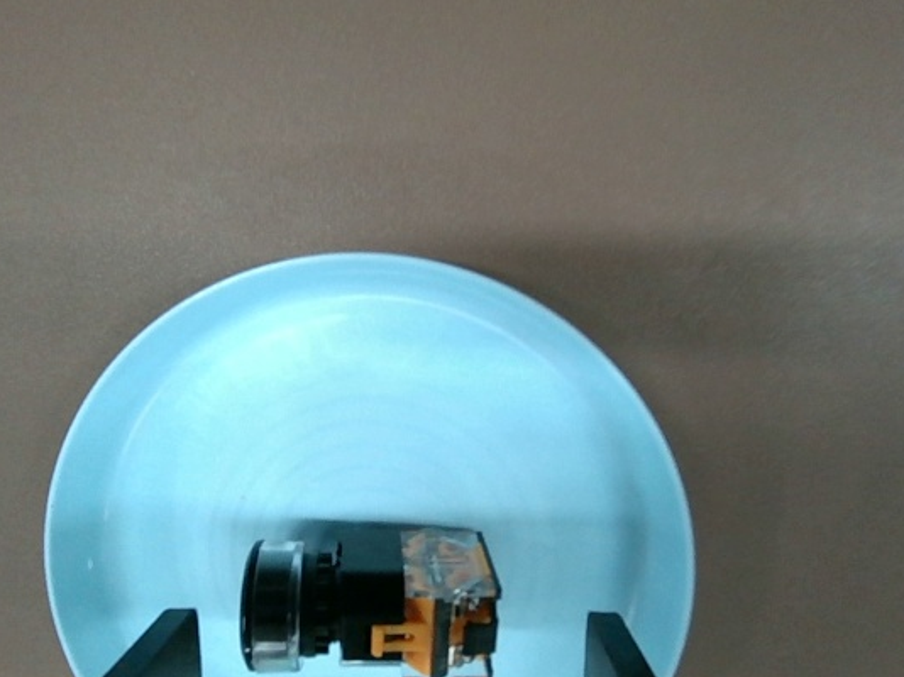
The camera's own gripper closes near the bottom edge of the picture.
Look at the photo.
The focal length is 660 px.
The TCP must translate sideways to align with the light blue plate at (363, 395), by 1.0 cm to the left.
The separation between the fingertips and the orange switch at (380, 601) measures 1.2 cm.
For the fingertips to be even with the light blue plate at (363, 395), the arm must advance 3.1 cm.
